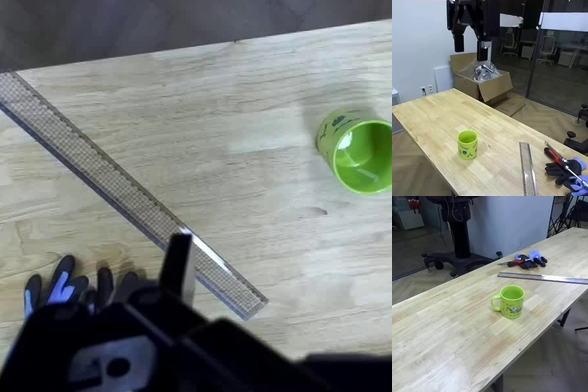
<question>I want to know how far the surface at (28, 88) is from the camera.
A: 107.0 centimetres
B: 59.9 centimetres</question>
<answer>B: 59.9 centimetres</answer>
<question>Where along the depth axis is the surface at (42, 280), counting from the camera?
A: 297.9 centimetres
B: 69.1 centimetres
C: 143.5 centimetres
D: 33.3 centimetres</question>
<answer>B: 69.1 centimetres</answer>
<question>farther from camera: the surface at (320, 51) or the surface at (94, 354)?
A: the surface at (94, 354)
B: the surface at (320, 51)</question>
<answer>B: the surface at (320, 51)</answer>
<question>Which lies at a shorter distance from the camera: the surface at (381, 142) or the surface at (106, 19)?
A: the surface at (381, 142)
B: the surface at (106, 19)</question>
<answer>A: the surface at (381, 142)</answer>
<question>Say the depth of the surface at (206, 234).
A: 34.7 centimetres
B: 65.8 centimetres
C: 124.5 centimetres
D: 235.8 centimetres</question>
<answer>B: 65.8 centimetres</answer>
